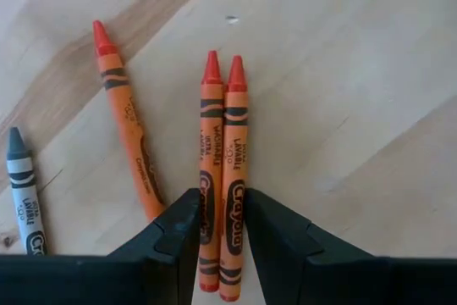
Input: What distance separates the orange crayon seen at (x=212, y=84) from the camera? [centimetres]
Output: ~9.5 cm
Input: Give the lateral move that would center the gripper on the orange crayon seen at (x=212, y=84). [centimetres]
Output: Left 0.6 cm
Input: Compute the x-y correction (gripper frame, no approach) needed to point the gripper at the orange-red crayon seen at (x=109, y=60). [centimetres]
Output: Left 4.3 cm, then up 5.4 cm
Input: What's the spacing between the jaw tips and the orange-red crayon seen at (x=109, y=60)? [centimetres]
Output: ~6.9 cm
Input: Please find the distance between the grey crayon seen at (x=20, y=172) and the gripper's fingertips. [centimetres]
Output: ~8.4 cm
